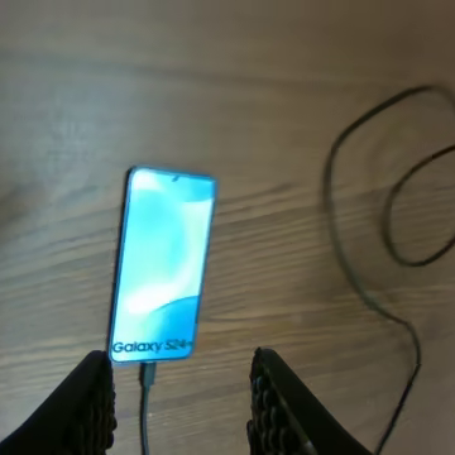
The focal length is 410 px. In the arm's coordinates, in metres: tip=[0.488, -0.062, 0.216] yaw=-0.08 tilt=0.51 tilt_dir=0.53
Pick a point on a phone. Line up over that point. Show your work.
Phone: at (171, 195)
Going straight down, the gripper lands at: (38, 225)
Error right in the picture ≈ 0.101 m
Error up in the picture ≈ 0.020 m
Picture right, in the arm's axes = (cos(yaw), sin(yaw)) = (cos(-0.08), sin(-0.08)) = (0.997, -0.080)
Picture up, in the arm's axes = (-sin(yaw), cos(yaw)) = (0.080, 0.997)
Move = error right × picture right + error up × picture up = 0.101 × (0.997, -0.080) + 0.020 × (0.080, 0.997) = (0.102, 0.012) m
Goal = tip + move = (0.488, -0.062) + (0.102, 0.012) = (0.590, -0.050) m
Distance to move = √(0.102² + 0.012²) = 0.103 m
Lined up to begin with (within 0.02 m)? 0.103 ≥ 0.02, so no
